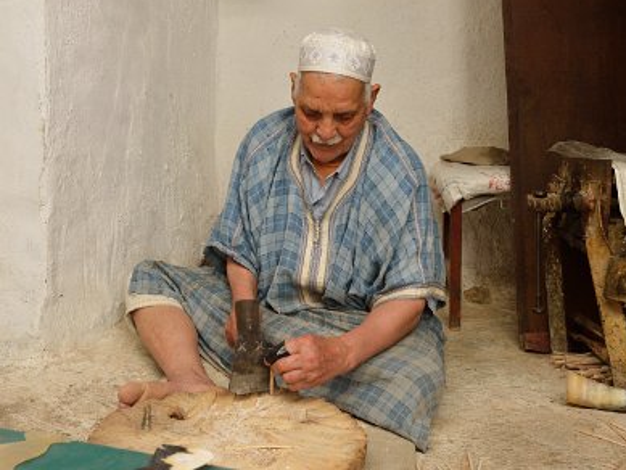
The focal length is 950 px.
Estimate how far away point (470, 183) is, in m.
3.949
